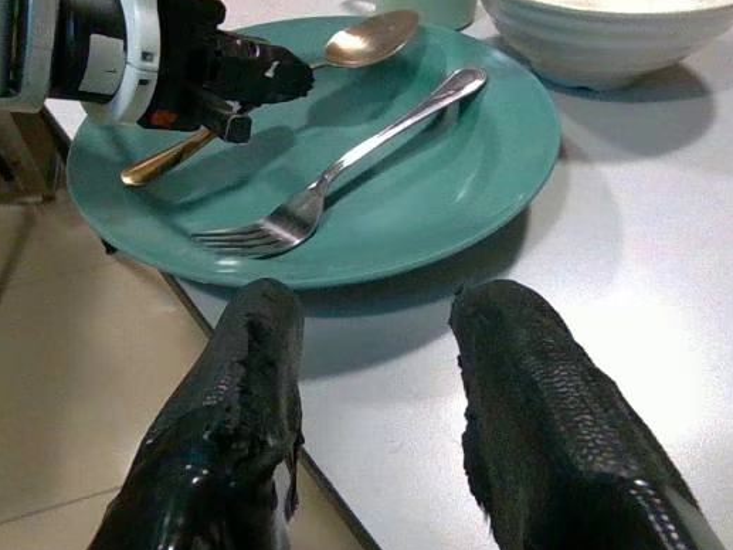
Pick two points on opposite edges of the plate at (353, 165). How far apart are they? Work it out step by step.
Physical span ≈ 20.6 cm
Opposite edges: (101, 236), (554, 110)
Span in pixels = √((554 − 101)² + (236 − 110)²) = 470 px
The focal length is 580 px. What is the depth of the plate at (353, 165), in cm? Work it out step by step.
Depth = focal length × physical span / span in pixels = 580 × 20.6 / 470 = 25.4 cm
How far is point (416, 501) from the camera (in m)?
0.174
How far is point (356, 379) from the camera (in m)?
0.206
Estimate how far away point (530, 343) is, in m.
0.074
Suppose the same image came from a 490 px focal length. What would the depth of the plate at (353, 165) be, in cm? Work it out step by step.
Depth = focal length × physical span / span in pixels = 490 × 20.6 / 470 = 21.5 cm
